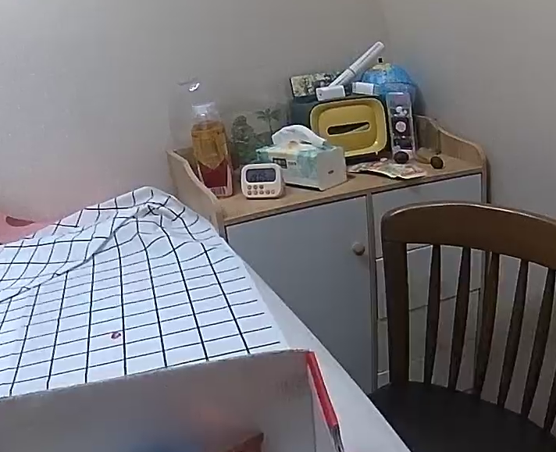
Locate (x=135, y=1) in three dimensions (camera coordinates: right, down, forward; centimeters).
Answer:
(-28.4, -50.9, 120.2)

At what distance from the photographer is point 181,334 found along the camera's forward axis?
0.714 meters

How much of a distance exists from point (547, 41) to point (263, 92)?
66.3 cm

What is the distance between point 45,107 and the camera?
3.888 ft

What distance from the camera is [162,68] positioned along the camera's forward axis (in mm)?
1258

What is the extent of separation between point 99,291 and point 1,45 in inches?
25.14

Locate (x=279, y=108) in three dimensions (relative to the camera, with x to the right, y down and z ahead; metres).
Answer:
(0.012, -0.272, 1.335)

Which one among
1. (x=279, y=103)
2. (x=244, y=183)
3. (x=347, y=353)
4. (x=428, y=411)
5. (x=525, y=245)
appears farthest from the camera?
(x=279, y=103)

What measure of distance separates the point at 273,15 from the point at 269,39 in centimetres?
6.1

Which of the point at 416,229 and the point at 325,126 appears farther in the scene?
the point at 325,126

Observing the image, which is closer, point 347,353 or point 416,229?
point 416,229

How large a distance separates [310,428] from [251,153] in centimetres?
81.1

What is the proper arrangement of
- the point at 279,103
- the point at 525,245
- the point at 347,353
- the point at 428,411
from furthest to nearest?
the point at 279,103 > the point at 347,353 > the point at 428,411 > the point at 525,245

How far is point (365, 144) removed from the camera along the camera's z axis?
1287 millimetres

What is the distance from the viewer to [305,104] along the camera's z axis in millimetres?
1269

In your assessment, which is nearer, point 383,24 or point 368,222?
point 368,222

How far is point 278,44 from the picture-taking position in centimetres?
134.1

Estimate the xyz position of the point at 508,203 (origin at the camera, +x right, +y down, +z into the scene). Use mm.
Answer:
(497, -69, 1185)

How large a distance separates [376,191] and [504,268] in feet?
0.939

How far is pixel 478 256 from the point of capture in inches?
39.50

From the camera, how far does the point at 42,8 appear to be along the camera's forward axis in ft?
3.711

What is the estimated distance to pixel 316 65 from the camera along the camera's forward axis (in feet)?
4.546

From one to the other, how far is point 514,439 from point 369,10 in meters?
1.028
